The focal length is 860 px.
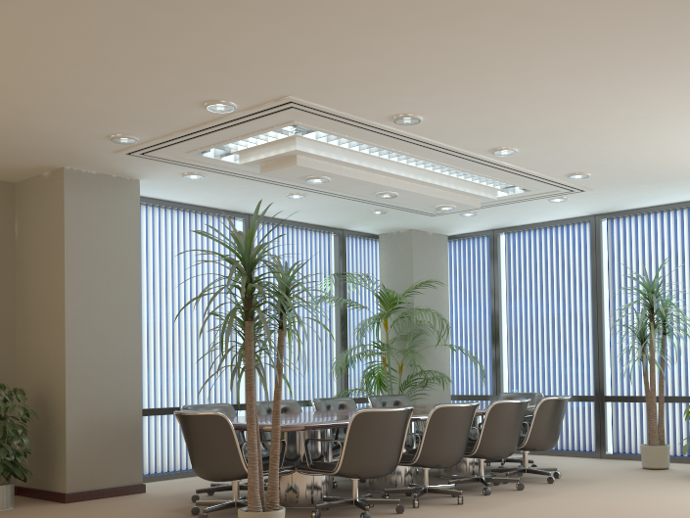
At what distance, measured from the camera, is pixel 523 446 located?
8.23 meters

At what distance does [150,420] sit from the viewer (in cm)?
928

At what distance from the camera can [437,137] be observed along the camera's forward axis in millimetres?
7193

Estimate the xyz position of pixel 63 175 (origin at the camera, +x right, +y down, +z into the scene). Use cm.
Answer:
(-255, -74, 808)

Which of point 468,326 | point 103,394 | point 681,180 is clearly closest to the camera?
point 103,394

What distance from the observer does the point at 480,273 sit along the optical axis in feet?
39.6

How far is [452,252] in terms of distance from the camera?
12388 millimetres

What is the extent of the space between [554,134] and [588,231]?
13.4ft

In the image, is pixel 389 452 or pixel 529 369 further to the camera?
pixel 529 369

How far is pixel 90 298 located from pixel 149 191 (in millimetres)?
1537

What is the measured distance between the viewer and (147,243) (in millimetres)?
9588

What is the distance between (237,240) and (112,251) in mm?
4216

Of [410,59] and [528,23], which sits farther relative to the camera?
[410,59]

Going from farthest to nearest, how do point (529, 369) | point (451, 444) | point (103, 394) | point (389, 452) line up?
point (529, 369) → point (103, 394) → point (451, 444) → point (389, 452)

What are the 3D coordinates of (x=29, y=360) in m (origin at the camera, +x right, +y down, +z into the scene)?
(-3.00, 0.98, 8.31)

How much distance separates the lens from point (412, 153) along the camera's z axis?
25.2 ft

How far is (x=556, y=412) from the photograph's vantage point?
830 centimetres

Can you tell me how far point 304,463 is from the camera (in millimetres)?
6765

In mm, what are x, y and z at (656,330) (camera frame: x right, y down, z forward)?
(3407, 776, 9278)

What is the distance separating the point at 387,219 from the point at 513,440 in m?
4.01

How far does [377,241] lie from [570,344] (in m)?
3.08

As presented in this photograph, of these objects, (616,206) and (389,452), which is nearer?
(389,452)

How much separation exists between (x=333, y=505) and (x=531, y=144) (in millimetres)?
3450
